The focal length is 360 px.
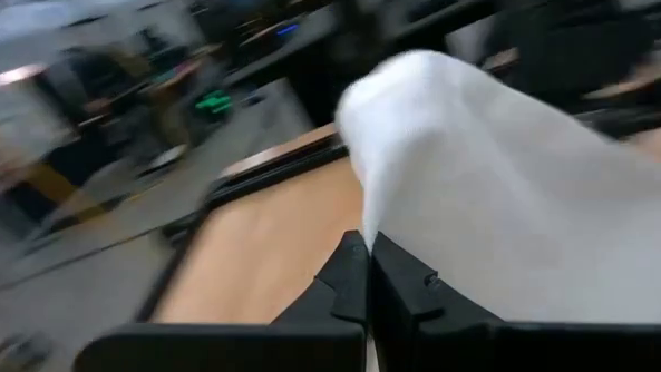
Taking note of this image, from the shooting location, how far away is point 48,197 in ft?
13.785

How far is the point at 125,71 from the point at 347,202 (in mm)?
4722

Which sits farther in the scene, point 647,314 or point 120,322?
point 120,322

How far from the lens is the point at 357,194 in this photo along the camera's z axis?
20.65 inches

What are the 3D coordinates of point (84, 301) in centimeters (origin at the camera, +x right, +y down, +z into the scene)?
(-181.7, 85.2, 266.0)

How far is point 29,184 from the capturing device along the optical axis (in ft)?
13.391

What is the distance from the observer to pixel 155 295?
20.80 inches

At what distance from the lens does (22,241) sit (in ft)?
13.138

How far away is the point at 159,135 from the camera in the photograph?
15.243 feet

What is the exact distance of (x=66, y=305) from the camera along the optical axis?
2721mm

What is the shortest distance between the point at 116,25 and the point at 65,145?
5.073 feet

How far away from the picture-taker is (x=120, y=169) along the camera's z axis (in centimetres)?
478.1

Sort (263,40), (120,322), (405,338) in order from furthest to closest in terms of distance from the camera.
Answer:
1. (120,322)
2. (263,40)
3. (405,338)

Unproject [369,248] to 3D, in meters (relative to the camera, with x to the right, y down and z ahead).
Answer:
(0.010, 0.016, 0.090)

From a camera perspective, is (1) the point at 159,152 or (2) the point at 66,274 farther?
(1) the point at 159,152

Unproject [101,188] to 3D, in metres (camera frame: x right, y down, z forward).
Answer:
(-2.883, 0.036, 4.571)

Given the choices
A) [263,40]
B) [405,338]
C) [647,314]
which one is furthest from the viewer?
[263,40]

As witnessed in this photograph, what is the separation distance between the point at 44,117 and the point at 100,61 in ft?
2.987

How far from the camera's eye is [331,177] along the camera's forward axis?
23.66 inches

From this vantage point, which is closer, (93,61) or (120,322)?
(120,322)

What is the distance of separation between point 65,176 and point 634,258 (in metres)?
5.286

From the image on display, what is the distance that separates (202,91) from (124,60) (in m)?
0.925

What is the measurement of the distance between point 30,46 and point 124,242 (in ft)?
8.561
